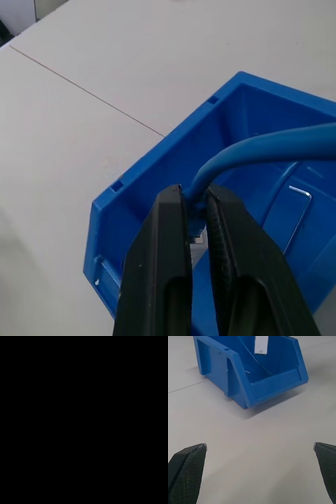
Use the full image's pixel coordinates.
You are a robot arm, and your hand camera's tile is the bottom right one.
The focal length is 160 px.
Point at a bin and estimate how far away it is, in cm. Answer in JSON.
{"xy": [271, 382], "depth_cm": 24.2}
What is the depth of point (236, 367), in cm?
21.2
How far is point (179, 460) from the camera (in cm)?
7.3
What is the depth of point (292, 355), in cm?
26.6
